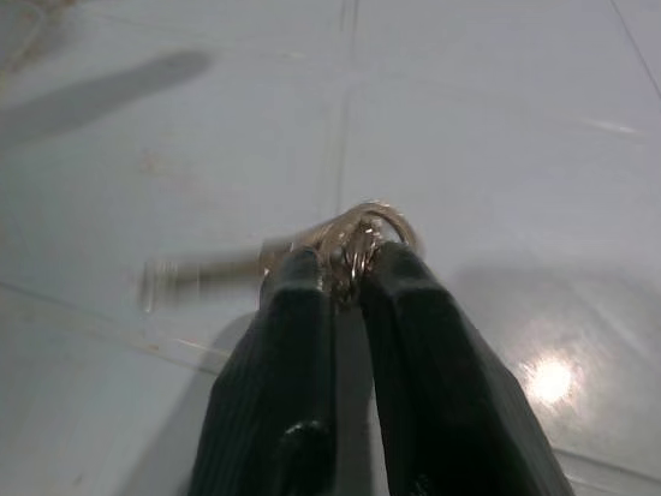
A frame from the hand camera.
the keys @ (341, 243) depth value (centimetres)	12.6
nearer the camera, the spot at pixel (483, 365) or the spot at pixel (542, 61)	spot at pixel (483, 365)
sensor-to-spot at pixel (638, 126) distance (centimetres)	16.3
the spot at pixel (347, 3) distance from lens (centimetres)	19.1
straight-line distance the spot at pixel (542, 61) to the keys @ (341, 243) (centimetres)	11.3
